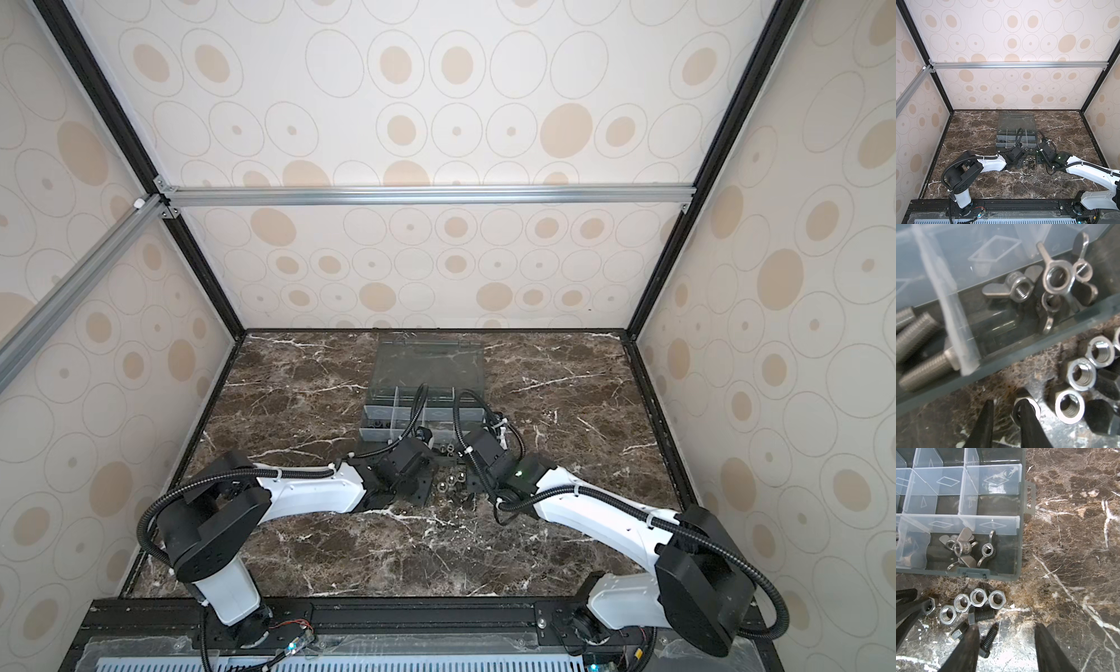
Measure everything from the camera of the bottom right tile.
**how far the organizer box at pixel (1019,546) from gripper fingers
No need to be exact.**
84 millimeters

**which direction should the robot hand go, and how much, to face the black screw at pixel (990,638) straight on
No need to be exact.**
22 millimeters to the left, 78 millimeters down

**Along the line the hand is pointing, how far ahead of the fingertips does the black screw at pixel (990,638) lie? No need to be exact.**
47 millimeters

